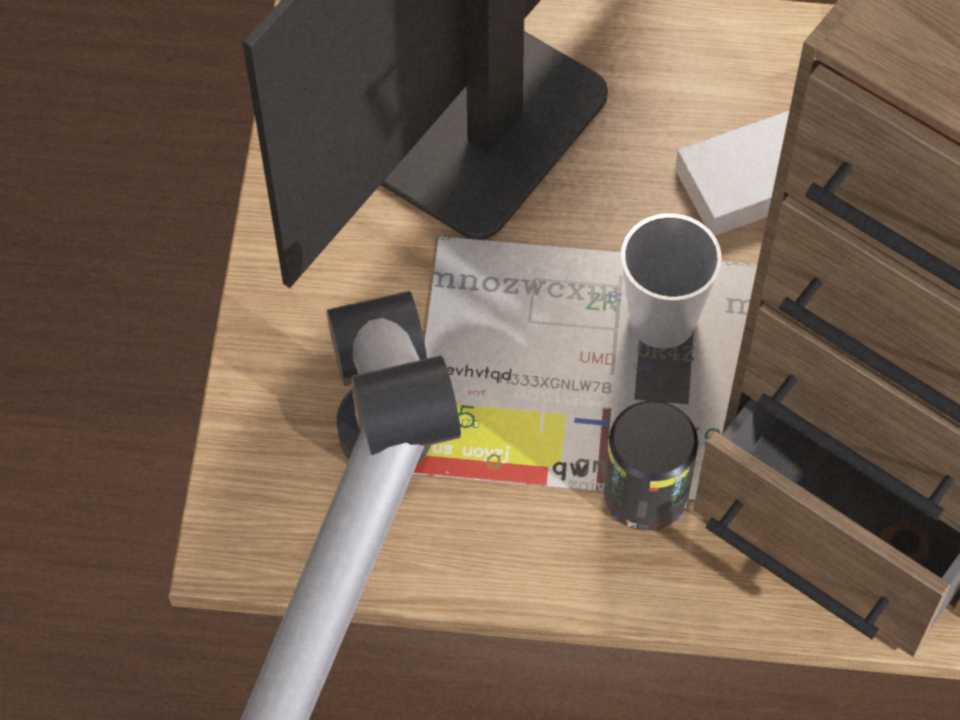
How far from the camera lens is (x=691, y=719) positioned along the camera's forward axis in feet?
9.22

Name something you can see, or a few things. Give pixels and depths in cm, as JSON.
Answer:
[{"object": "cup", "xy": [669, 271], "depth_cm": 200.0}, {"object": "monitor", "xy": [383, 97], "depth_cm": 187.2}]

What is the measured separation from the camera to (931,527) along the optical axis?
1905 millimetres

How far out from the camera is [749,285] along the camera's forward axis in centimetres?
203.2

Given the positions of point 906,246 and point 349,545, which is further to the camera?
point 349,545

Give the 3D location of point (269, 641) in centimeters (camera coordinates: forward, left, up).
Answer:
(286.4, 27.1, -36.3)

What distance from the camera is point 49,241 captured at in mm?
3147

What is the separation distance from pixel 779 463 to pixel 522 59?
43.7cm

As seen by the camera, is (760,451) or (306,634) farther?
(760,451)

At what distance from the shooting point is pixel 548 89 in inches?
83.66

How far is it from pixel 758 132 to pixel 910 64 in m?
0.67

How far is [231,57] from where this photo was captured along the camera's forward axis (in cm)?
329.5

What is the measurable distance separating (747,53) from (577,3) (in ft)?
0.57

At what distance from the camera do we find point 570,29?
217.0 centimetres

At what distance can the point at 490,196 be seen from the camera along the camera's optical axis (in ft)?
6.79

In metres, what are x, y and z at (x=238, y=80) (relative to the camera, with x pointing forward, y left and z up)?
(3.275, 0.356, 0.412)

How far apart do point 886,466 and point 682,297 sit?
0.841 feet

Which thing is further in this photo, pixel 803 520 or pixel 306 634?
pixel 803 520
